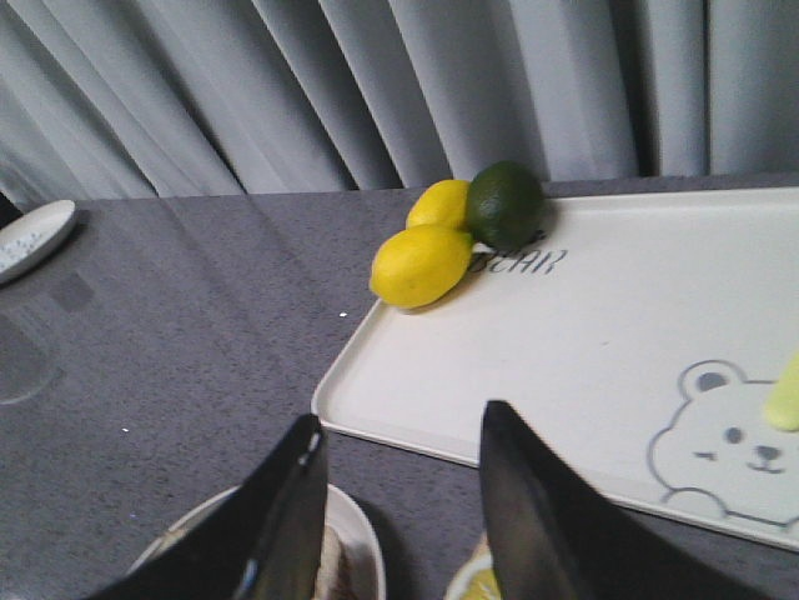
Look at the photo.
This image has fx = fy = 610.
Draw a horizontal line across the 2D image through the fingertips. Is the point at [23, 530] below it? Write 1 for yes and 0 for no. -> 1.
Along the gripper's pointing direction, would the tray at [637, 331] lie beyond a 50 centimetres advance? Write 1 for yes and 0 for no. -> 0
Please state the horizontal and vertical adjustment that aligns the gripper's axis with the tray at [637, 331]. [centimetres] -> 15.6 centimetres to the right, 10.2 centimetres down.
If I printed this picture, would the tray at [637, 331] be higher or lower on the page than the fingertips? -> Higher.
